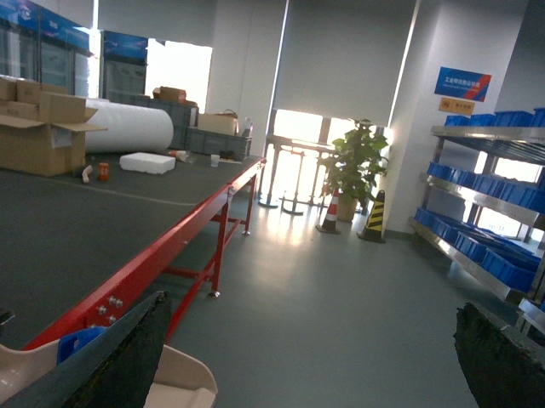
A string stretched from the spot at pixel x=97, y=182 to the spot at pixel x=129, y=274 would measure 101 cm.
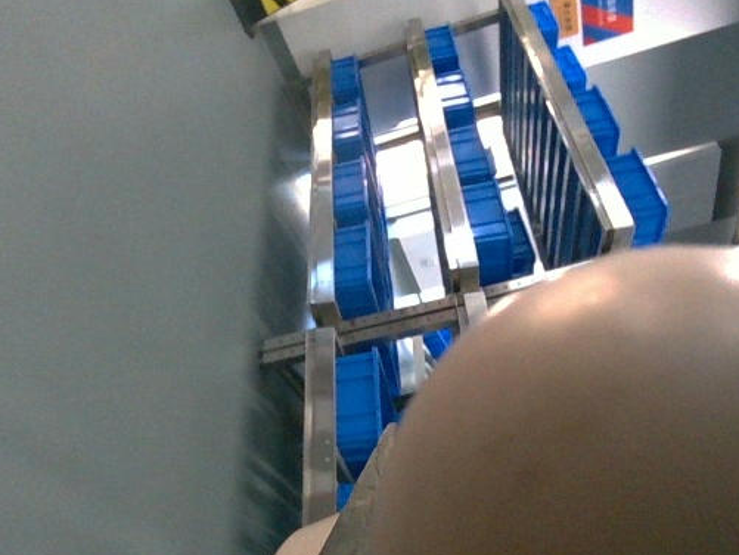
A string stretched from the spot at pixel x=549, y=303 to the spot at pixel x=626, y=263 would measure 1 cm.
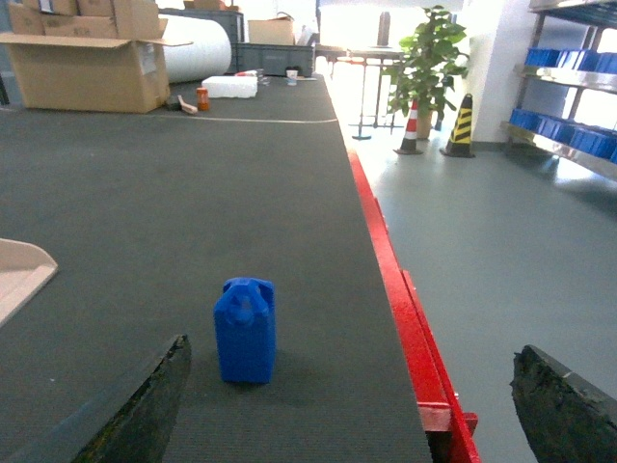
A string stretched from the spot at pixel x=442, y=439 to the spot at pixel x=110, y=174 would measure 86 cm.
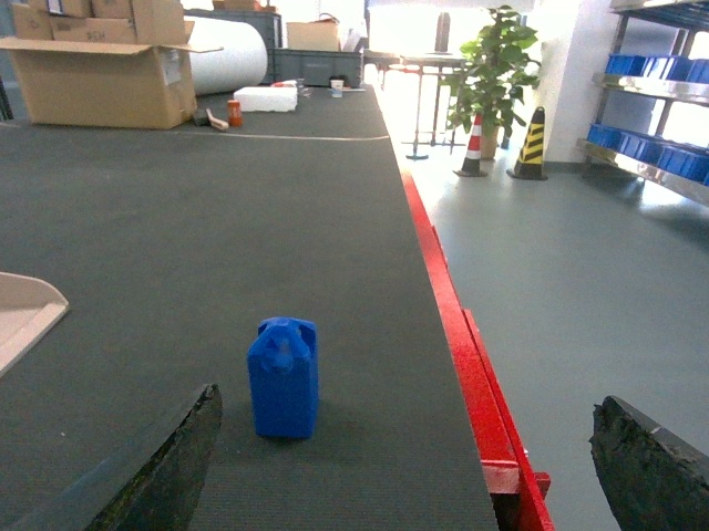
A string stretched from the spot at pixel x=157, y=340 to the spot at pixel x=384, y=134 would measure 130 cm.
